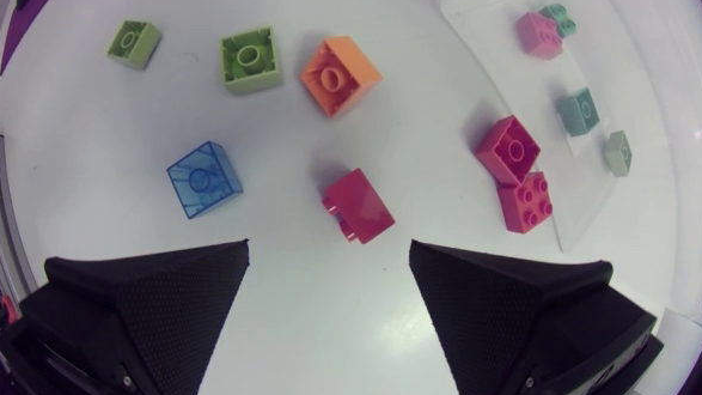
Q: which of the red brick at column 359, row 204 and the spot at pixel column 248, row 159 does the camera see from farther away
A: The spot at pixel column 248, row 159.
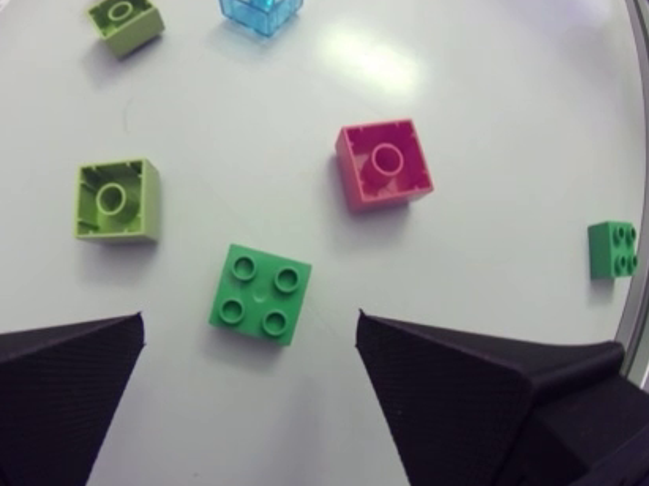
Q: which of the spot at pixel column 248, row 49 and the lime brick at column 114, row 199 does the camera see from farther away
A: The spot at pixel column 248, row 49.
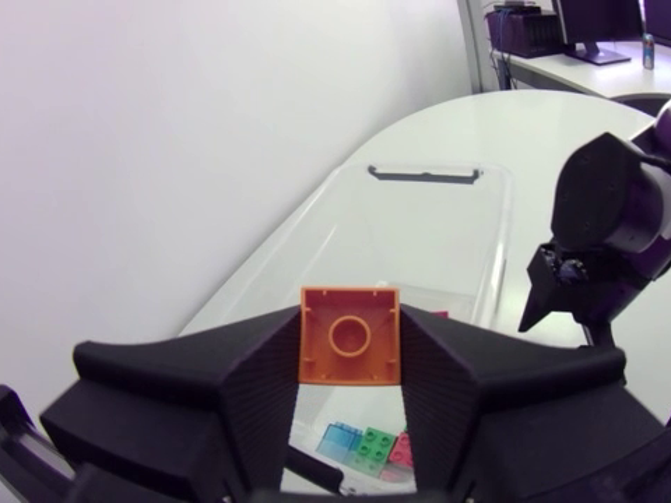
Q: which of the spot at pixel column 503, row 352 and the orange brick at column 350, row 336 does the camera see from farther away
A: The orange brick at column 350, row 336.
